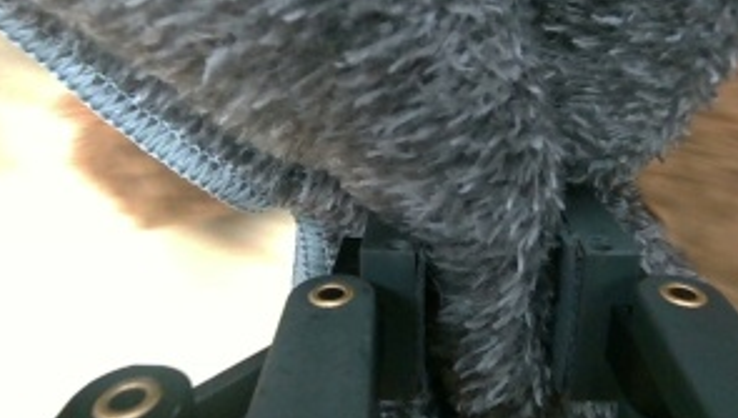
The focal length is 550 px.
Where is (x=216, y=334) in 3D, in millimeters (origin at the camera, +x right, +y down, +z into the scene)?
(-49, 41, 188)

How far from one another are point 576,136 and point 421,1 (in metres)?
0.036

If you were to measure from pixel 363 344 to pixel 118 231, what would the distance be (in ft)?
0.568

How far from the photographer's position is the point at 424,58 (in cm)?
6.7

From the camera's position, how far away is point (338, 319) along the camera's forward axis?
6.8 cm

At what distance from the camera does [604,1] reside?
0.237 feet

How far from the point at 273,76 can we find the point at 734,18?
63 millimetres

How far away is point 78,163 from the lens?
0.227 metres

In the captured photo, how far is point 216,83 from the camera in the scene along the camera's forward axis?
0.226 ft

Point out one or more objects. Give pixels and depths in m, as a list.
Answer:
- grey fuzzy cloth [486, 123]: 0.072 m

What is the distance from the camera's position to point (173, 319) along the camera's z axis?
0.633 feet

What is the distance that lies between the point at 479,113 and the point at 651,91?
0.029 meters

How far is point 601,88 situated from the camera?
0.260ft

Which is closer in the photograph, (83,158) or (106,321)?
(106,321)

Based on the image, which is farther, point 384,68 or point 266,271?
point 266,271

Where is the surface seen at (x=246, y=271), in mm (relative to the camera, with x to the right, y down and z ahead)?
(-42, 21, 197)

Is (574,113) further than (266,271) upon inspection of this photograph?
No

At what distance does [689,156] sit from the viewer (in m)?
0.188
